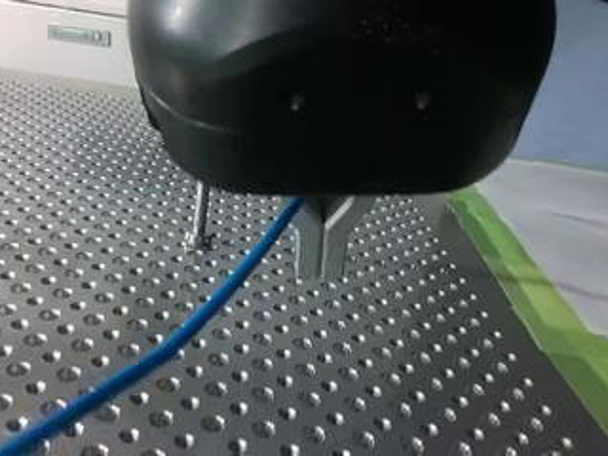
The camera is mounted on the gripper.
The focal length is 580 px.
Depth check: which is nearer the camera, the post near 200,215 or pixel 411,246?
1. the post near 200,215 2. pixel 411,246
1.
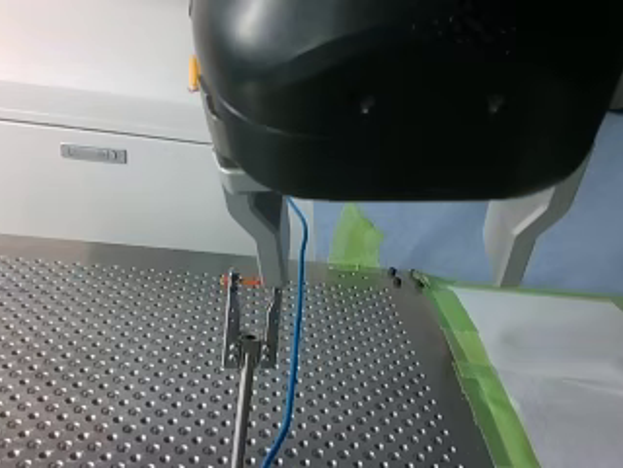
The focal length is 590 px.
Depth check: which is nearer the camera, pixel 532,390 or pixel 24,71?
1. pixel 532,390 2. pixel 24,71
1.
